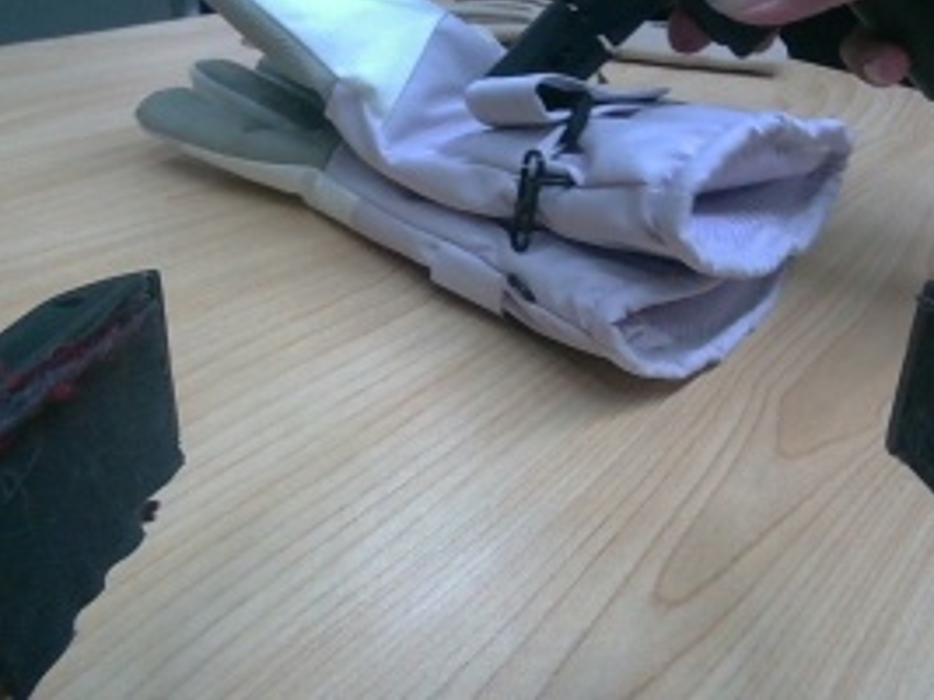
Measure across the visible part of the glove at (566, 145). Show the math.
True size ≈ 20.2 cm
Endpoints: (249, 40), (816, 229)
Size in pixels = √((816 - 249)² + (229 - 40)²) = 598 px
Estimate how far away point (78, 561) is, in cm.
6.9
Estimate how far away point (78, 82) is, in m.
0.402
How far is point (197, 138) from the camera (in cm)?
29.1
